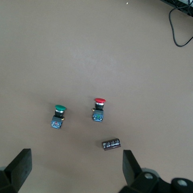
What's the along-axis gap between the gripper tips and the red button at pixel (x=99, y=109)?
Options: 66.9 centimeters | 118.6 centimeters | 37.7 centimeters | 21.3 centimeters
37.7 centimeters
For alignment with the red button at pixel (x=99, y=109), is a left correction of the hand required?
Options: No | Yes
No
